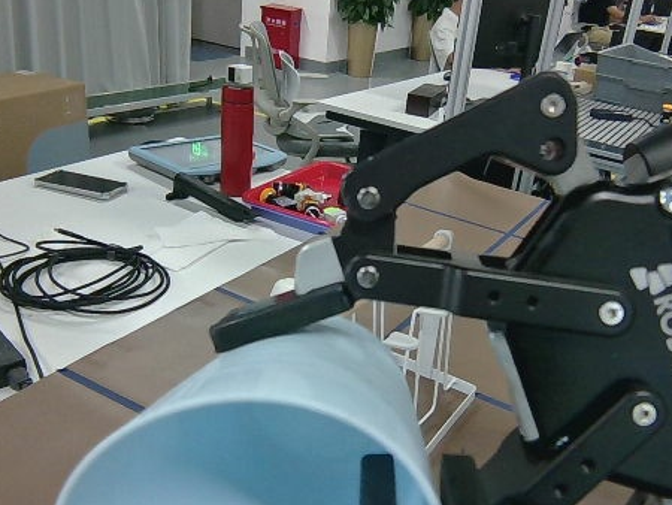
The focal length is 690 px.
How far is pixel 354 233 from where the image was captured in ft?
0.569

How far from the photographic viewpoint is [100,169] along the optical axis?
1486mm

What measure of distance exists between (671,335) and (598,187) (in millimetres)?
39

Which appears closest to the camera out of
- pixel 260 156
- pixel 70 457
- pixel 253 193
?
pixel 70 457

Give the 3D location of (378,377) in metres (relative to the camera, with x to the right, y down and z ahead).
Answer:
(0.011, 0.032, 0.178)

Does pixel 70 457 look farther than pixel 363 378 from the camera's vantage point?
Yes

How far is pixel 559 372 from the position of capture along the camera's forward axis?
0.554 ft

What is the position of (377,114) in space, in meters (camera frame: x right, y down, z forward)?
(0.130, -0.435, 2.174)

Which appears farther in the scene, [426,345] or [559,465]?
[426,345]

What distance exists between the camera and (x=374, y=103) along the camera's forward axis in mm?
2297

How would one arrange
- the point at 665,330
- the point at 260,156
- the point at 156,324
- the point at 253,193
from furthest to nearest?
1. the point at 260,156
2. the point at 253,193
3. the point at 156,324
4. the point at 665,330

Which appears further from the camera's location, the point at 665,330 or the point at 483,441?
the point at 483,441

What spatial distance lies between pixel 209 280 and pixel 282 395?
0.974m

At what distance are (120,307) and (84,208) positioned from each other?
37.3cm

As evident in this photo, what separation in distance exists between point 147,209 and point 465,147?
4.006 feet

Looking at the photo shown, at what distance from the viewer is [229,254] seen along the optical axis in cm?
118.4

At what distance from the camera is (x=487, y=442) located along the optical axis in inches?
26.79

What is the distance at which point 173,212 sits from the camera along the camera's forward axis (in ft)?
4.325

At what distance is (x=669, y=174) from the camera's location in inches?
6.49

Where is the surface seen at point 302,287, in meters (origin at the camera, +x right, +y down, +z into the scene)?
(-0.008, 0.009, 0.177)

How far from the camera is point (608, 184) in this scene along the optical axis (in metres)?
0.165

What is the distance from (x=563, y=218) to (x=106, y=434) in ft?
1.914
